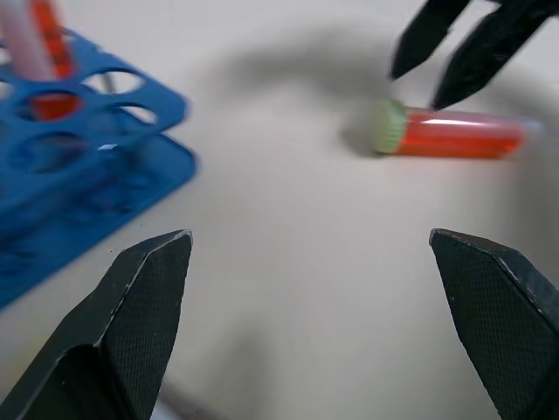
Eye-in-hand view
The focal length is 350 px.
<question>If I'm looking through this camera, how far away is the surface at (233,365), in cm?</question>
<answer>13.8cm.</answer>
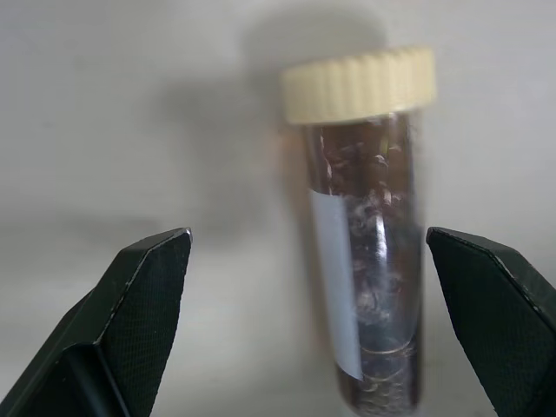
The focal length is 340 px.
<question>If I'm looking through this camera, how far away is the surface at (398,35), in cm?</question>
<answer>9.7cm.</answer>
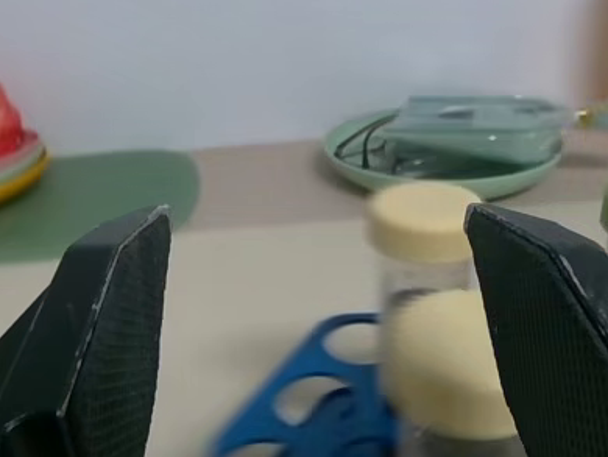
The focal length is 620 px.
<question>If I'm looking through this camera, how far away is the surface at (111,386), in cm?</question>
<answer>7.1cm.</answer>
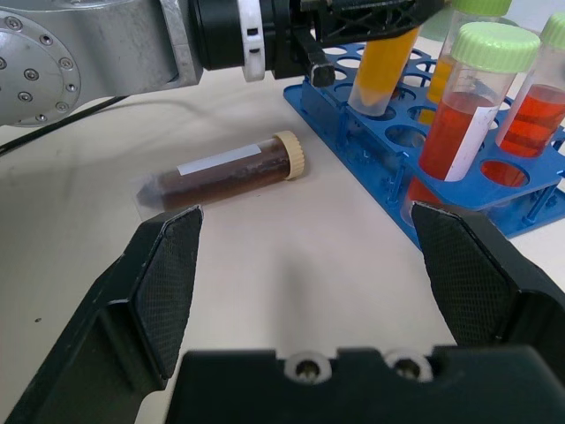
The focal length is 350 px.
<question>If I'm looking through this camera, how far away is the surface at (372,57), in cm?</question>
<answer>21.8cm.</answer>
